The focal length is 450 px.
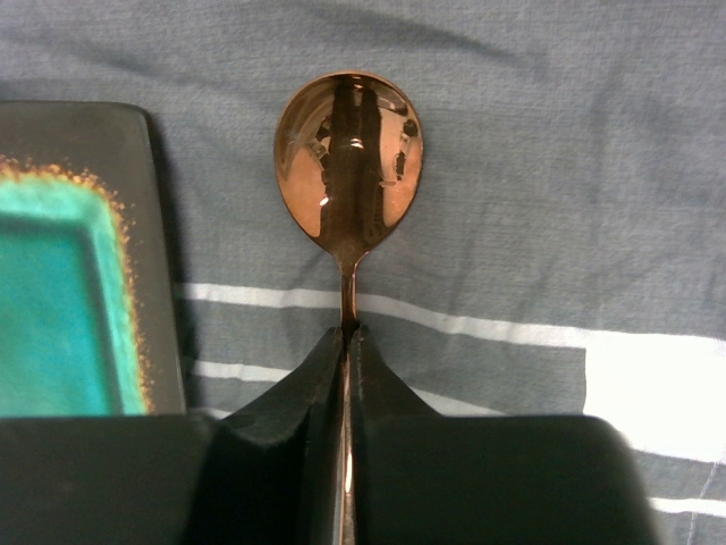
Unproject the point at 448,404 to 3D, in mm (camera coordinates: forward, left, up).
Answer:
(144, -27, -41)

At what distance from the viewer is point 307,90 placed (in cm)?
11.3

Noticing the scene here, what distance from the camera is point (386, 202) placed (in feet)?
0.391

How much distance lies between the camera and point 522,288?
12.8 cm

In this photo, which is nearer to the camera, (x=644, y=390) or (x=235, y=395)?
(x=644, y=390)

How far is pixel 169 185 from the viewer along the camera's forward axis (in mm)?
140

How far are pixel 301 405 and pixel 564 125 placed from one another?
3.72 inches

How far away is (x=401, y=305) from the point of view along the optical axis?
13.7cm

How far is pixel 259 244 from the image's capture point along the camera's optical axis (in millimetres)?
141

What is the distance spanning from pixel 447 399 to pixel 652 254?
7.2 cm

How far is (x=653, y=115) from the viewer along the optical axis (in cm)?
11.0

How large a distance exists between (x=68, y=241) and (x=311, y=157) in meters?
0.107

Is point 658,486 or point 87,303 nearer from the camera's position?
point 658,486

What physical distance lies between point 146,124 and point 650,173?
5.53 inches

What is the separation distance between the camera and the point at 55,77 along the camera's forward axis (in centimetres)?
13.6

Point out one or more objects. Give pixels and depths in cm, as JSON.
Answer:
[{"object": "copper spoon", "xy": [348, 152], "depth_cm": 11.5}]

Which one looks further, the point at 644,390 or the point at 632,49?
the point at 644,390

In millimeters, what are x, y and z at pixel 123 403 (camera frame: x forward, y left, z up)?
(182, 99, -52)
